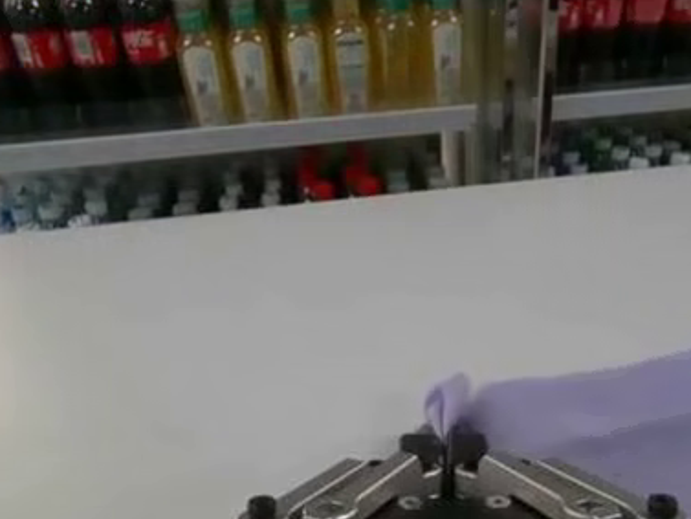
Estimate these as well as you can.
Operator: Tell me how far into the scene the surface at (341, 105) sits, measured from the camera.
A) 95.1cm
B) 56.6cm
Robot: A
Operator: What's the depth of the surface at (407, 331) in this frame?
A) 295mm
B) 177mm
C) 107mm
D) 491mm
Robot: A
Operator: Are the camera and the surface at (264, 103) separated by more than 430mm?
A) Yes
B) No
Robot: A
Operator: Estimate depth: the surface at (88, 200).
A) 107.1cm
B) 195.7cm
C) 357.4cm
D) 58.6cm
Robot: A
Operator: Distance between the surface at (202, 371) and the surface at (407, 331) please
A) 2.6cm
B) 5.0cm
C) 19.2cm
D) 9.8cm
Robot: D
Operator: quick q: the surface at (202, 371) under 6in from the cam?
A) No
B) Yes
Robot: A
